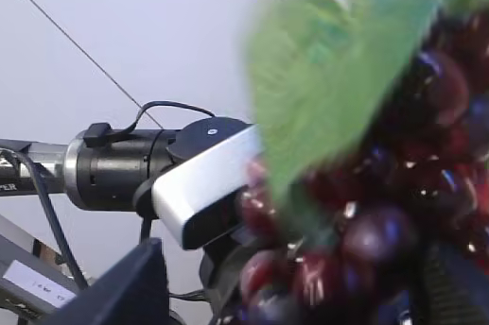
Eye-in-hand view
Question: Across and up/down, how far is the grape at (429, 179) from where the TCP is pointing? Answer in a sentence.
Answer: To line the gripper up with the grape at (429, 179), it should move 1.4 inches to the right and 0.8 inches up.

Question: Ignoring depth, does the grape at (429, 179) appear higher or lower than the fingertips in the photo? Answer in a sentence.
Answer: The grape at (429, 179) is higher in the photo.

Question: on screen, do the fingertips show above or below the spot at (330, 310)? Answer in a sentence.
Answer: In the picture, the fingertips are above the spot at (330, 310).

